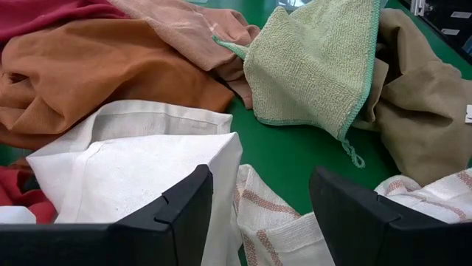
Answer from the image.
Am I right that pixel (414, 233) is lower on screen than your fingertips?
yes
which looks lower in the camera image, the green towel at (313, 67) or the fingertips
the fingertips
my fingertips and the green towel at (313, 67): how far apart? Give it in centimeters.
13.4 cm
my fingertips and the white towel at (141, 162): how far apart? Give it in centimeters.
8.2 cm
